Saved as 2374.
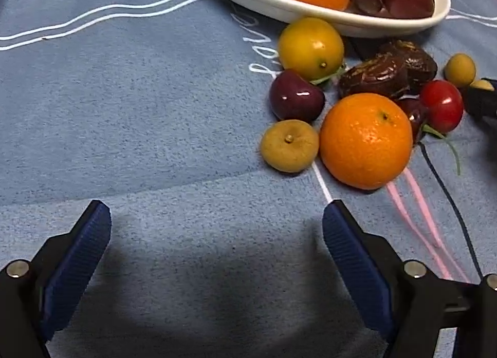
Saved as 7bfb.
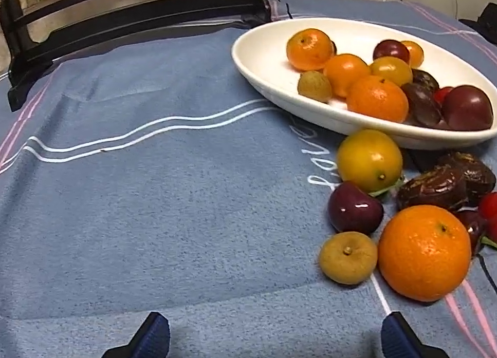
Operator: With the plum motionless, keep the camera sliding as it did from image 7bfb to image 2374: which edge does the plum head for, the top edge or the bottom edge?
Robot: the top edge
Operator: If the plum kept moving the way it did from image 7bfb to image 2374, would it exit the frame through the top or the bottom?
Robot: the top
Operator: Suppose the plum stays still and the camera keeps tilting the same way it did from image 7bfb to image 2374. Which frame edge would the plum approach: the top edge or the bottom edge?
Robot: the top edge
